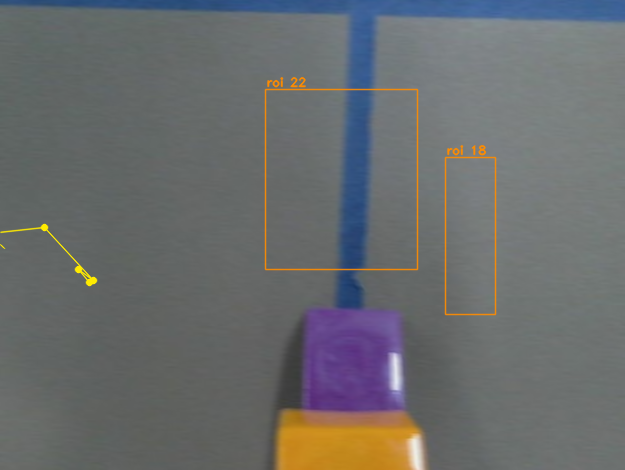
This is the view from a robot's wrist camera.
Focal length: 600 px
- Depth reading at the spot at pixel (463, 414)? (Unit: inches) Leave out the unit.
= 8.5
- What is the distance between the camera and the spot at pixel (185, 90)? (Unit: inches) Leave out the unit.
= 9.1
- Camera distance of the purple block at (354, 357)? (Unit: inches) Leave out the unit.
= 7.4
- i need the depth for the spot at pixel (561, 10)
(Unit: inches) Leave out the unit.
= 9.2
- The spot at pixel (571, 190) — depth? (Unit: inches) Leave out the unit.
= 8.9
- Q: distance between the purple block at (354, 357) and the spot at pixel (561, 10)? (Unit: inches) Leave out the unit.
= 6.0
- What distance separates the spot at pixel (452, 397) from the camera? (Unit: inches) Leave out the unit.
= 8.5
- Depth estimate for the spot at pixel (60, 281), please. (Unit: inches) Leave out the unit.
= 8.7
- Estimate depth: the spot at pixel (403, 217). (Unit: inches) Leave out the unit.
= 8.8
